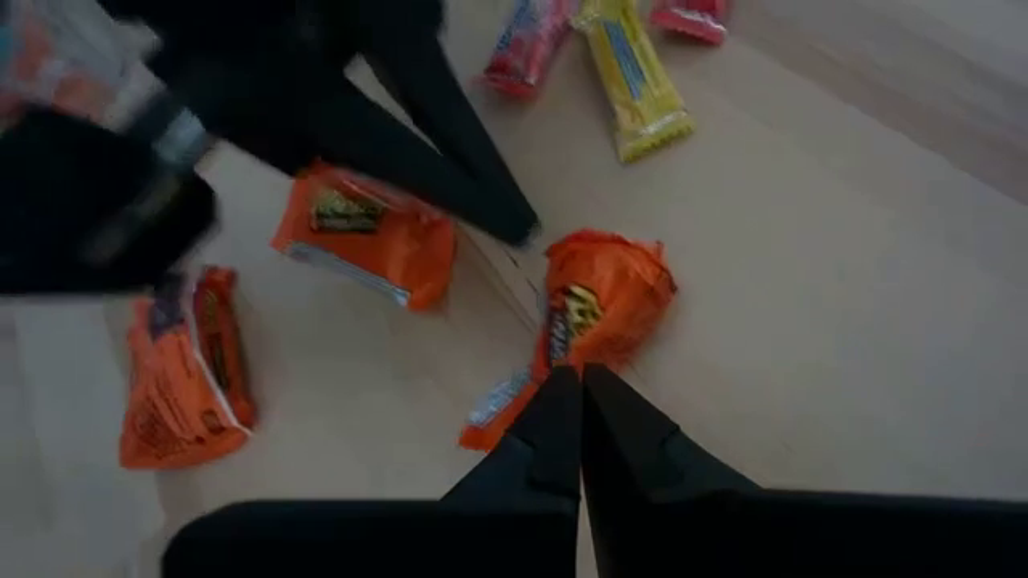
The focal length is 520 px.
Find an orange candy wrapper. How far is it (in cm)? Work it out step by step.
Location: (190, 415)
Edges: (187, 281), (187, 466)
Apparent size = 466 − 281 = 185 px
Physical size ≈ 6.5 cm
Depth = focal length × physical size / apparent size = 520 × 6.5 / 185 = 18.3 cm
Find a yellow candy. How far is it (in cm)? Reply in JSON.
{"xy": [654, 121], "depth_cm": 16.0}
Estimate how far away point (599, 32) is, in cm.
17.3
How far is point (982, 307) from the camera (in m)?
0.121
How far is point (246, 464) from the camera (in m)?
0.175
